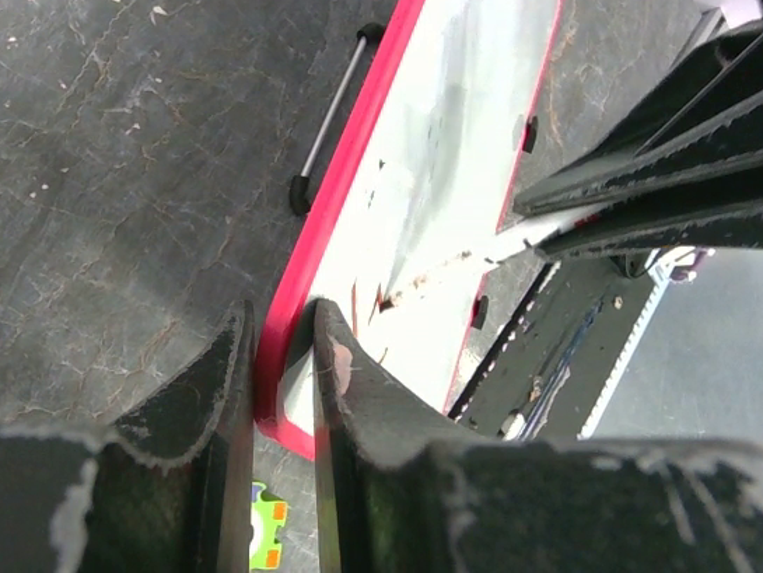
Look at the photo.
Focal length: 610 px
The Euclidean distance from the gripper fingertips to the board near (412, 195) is 0.069m.
